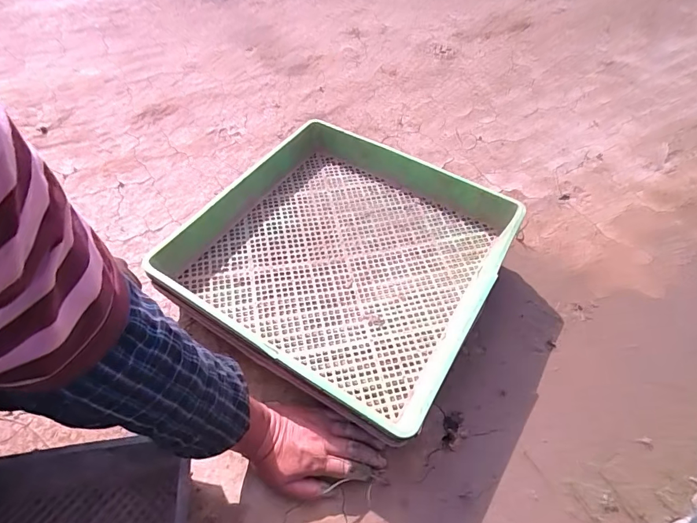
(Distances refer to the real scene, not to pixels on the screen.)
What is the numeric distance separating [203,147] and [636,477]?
3.152 feet

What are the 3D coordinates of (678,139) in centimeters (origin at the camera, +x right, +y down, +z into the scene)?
(82.7, -30.5, 103.6)

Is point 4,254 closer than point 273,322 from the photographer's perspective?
Yes

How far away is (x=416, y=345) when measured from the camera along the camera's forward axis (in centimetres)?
56.8

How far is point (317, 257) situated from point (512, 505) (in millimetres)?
428

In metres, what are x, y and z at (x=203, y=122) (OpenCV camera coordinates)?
(-0.340, -0.323, 0.959)

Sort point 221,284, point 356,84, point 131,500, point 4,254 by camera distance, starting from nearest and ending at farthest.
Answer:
point 4,254 → point 131,500 → point 221,284 → point 356,84

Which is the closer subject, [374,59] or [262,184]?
[262,184]

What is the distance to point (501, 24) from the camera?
138.7 cm

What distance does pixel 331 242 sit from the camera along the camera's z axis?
2.245ft

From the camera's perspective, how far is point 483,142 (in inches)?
38.13

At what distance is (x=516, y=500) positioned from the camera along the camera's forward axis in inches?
19.82

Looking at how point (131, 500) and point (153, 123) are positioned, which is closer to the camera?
point (131, 500)

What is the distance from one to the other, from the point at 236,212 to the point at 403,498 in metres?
0.493

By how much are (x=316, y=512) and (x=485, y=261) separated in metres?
0.424

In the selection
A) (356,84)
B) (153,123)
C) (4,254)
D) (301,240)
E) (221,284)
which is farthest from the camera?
(356,84)

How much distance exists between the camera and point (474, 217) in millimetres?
703

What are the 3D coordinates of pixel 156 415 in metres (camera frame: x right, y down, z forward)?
(-0.149, 0.119, 0.317)

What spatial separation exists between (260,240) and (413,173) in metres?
0.295

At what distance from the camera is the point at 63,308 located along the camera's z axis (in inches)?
8.85

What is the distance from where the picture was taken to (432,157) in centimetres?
93.8

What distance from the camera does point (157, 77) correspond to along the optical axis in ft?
3.563

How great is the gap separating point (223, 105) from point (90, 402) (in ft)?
3.046
